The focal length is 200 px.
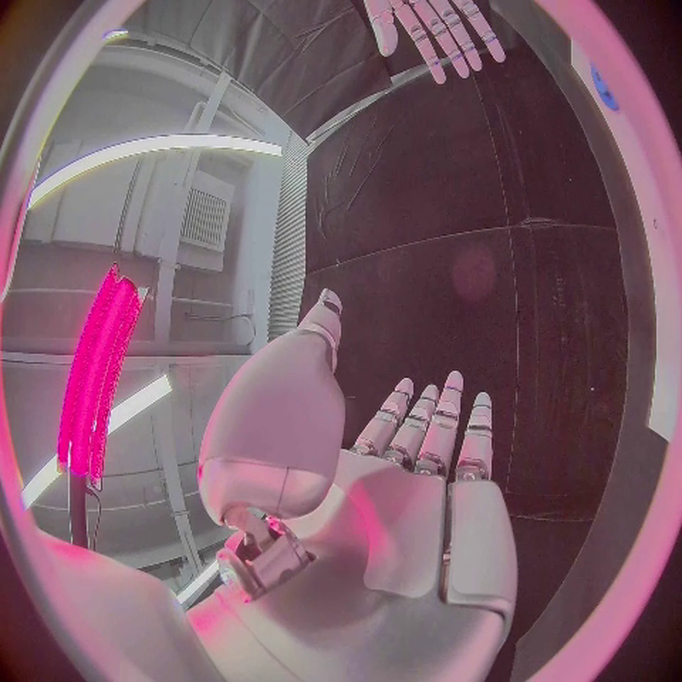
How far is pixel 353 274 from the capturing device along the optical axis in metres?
0.834

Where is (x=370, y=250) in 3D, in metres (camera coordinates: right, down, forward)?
(0.113, -0.319, 0.771)

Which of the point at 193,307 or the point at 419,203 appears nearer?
the point at 419,203

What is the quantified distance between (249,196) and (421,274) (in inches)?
69.76

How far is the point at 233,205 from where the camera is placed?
1.513 m

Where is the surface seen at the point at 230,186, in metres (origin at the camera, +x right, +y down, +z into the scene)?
(-1.072, -1.204, 1.407)

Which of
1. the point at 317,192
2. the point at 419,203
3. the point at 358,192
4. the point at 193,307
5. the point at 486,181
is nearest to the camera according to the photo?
the point at 486,181

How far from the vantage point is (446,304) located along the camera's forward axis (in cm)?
56.7

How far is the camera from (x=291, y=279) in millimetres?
1177

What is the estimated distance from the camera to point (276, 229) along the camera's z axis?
1.358 metres

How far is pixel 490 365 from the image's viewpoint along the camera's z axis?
471mm

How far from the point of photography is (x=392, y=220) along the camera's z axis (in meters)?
0.696

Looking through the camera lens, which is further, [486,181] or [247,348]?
[247,348]

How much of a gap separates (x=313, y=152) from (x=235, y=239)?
0.957m

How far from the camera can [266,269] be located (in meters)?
1.397

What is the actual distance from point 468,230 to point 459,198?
0.345 ft

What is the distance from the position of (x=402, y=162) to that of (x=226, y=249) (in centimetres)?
157.5

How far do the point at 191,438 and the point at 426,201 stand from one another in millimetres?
2076

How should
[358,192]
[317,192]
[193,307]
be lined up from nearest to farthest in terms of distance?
[358,192] → [317,192] → [193,307]

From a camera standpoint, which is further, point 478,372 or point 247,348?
point 247,348

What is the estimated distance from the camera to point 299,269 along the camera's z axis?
1124mm

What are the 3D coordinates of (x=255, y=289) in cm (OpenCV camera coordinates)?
(-72.8, -36.6, 145.6)

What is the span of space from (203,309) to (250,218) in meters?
0.790
